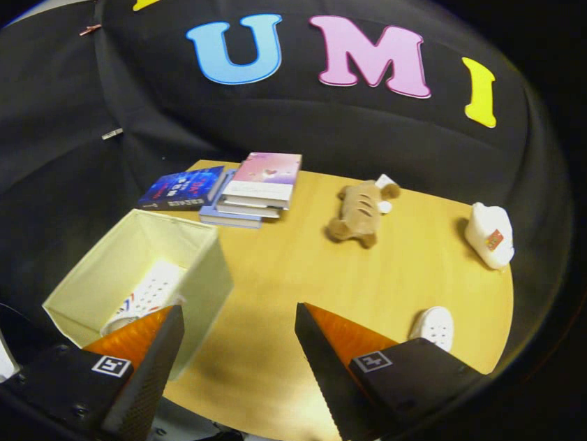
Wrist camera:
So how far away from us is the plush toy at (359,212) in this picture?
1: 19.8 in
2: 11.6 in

1

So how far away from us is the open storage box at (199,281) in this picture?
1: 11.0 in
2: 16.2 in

1

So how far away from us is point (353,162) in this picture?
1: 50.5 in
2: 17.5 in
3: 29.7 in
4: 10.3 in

3

